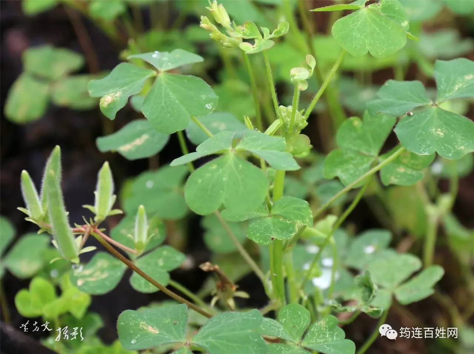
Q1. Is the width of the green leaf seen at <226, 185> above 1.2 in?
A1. no

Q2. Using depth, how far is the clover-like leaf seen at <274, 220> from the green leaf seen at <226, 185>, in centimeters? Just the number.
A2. 1.2

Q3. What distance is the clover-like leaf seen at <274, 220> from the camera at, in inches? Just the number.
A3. 4.3

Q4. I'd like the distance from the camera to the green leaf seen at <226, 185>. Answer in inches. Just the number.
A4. 4.0

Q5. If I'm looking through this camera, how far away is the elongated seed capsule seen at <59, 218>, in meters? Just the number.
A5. 0.099

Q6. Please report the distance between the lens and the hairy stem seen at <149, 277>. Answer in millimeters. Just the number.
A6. 111

